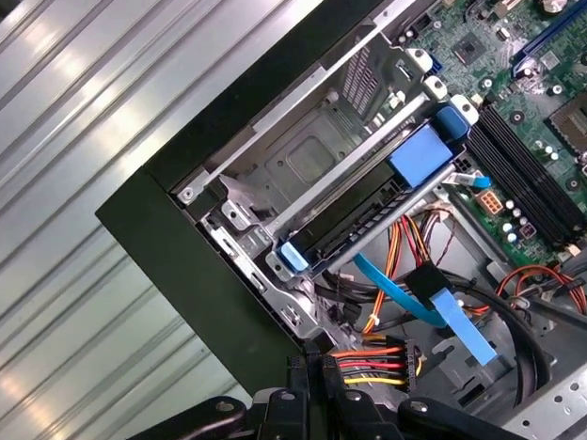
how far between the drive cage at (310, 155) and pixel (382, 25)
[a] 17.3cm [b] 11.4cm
[a] 17.3cm
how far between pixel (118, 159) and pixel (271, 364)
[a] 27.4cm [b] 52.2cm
[a] 27.4cm
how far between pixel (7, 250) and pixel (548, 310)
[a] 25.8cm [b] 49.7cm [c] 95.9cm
[b] 49.7cm
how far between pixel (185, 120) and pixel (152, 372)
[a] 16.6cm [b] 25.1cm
[b] 25.1cm
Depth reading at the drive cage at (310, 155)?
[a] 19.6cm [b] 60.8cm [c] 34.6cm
[c] 34.6cm
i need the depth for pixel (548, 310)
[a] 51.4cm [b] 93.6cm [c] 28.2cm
[c] 28.2cm
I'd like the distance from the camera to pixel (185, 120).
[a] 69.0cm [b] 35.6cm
[b] 35.6cm
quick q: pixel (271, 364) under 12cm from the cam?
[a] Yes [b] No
[b] No
